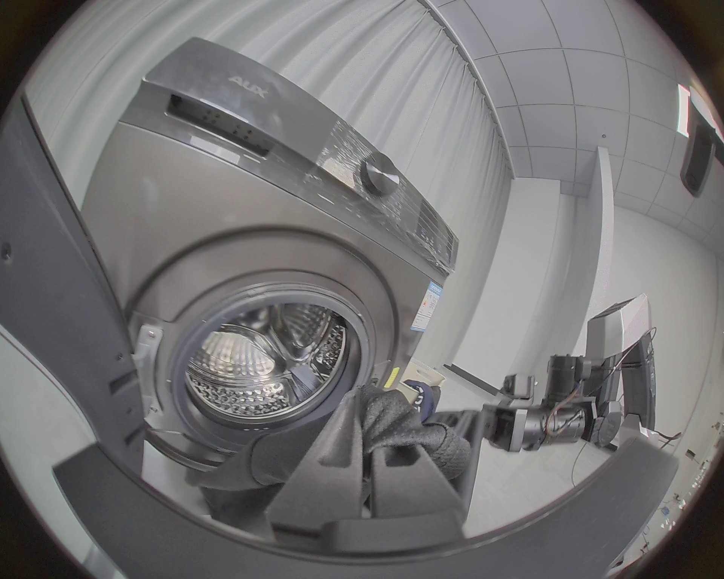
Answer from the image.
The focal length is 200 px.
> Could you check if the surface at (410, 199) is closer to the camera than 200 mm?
no
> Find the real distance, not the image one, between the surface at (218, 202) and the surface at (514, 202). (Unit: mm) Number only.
3206
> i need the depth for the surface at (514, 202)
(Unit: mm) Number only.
2140
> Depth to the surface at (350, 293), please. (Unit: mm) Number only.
289
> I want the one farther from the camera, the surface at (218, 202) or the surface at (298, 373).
surface at (298, 373)
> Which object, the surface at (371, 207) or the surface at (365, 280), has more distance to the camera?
surface at (365, 280)
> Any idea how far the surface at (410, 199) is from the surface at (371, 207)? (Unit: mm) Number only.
89
